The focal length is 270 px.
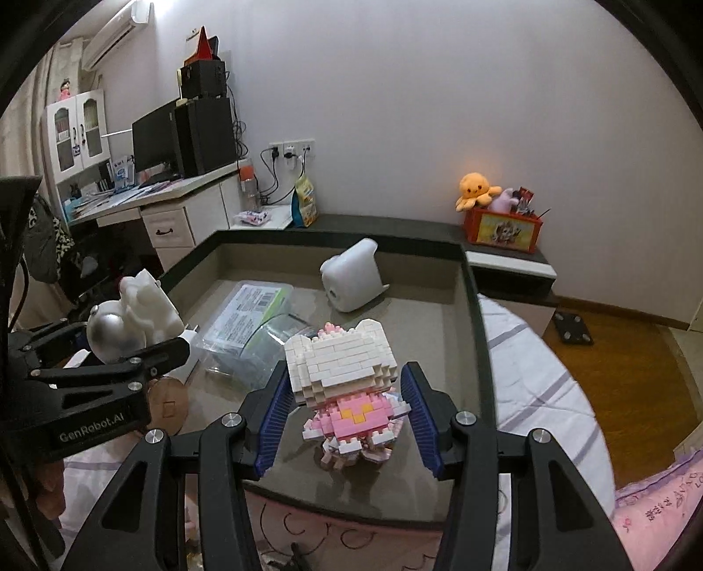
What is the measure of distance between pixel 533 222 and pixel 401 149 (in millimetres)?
651

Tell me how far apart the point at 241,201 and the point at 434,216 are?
953mm

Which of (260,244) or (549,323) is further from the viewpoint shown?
(549,323)

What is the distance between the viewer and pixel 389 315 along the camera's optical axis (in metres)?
0.243

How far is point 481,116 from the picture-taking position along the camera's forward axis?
2.817 ft

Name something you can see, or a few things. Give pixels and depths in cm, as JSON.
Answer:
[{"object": "orange plush octopus", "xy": [477, 189], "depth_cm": 92.8}]

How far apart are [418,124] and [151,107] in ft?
5.483

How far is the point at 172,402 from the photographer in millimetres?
148

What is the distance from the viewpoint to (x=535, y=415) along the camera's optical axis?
14.8 cm

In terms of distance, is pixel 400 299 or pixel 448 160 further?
pixel 448 160

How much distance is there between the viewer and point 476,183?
0.922 m

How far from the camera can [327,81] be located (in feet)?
2.998

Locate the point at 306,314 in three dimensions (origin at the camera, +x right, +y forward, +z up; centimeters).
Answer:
(-3.6, 24.8, -1.3)

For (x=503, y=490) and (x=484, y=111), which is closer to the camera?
(x=503, y=490)

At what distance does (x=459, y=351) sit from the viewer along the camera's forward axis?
0.619 ft

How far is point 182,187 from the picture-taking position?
836mm

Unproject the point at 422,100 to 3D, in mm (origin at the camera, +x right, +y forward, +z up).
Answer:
(325, 889, 856)

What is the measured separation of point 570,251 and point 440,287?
1.414 meters
